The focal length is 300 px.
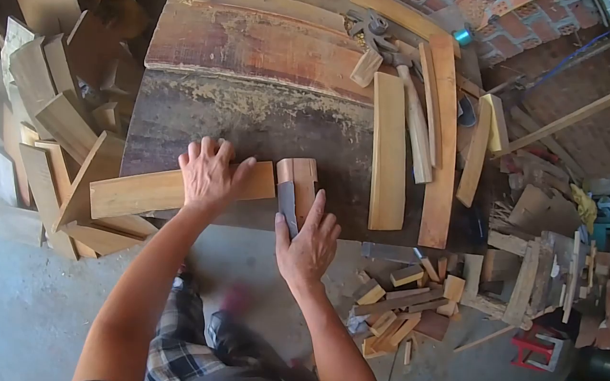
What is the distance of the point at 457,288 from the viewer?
1.428m

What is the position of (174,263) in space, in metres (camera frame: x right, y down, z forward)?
(-0.165, 0.090, 0.339)

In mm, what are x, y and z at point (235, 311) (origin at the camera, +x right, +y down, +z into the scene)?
(-275, 483, 1088)

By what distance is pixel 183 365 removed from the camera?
0.434 metres

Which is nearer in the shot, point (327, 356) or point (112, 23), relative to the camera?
point (327, 356)

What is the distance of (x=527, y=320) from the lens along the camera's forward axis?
42.88 inches

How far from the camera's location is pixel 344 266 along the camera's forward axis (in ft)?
4.453

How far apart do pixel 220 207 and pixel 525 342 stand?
9.036 feet

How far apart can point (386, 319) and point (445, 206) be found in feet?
3.098

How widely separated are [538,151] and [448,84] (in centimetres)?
155.1

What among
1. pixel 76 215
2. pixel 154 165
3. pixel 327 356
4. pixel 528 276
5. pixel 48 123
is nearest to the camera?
pixel 327 356

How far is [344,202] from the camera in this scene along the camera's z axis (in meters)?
0.561

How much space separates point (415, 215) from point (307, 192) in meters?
0.264

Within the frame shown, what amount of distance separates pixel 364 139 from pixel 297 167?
0.611 feet

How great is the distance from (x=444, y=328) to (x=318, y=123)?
1.519 metres

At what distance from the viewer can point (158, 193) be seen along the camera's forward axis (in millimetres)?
441

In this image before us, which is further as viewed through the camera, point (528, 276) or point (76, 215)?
point (528, 276)

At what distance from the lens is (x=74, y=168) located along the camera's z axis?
25.60 inches

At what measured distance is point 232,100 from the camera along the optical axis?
507mm

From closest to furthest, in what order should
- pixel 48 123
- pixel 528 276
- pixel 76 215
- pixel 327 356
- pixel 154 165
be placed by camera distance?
pixel 327 356, pixel 154 165, pixel 48 123, pixel 76 215, pixel 528 276

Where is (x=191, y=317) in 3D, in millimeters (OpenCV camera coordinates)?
(-276, 308, 634)

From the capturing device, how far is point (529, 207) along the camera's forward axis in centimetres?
143.1

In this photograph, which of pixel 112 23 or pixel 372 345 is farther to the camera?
pixel 372 345
